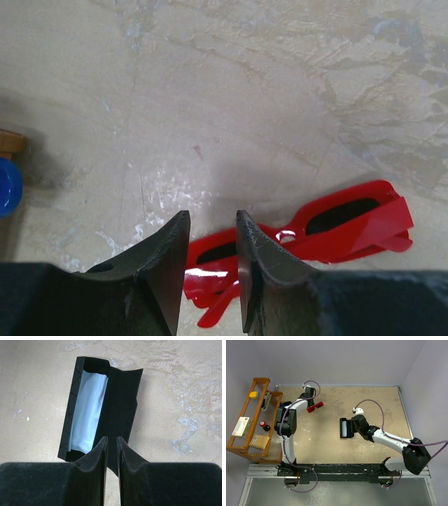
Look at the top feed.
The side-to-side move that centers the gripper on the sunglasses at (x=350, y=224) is 7.9 centimetres right.
